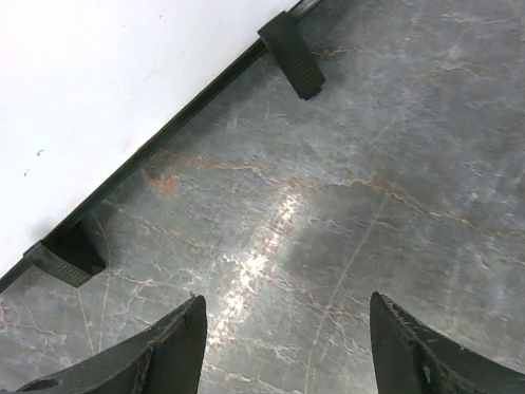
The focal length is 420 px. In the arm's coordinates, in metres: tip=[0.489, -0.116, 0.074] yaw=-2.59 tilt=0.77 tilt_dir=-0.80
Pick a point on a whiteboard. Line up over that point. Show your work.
Whiteboard: pixel (61, 87)
Spot straight below the gripper: (311, 280)
Gap right in the picture ≈ -0.094 m
Gap up in the picture ≈ 0.085 m
Picture right, in the arm's axes = (cos(yaw), sin(yaw)) = (cos(-2.59), sin(-2.59)) = (-0.852, -0.524)
Picture up, in the arm's axes = (-sin(yaw), cos(yaw)) = (0.524, -0.852)
Move = gap right × picture right + gap up × picture up = -0.094 × (-0.852, -0.524) + 0.085 × (0.524, -0.852) = (0.125, -0.023) m
New position = tip + move = (0.489, -0.116) + (0.125, -0.023) = (0.614, -0.139) m
Distance to move = √(0.125² + (-0.023)²) = 0.127 m
Lined up before moving (within 0.02 m)? 0.127 ≥ 0.02, so no
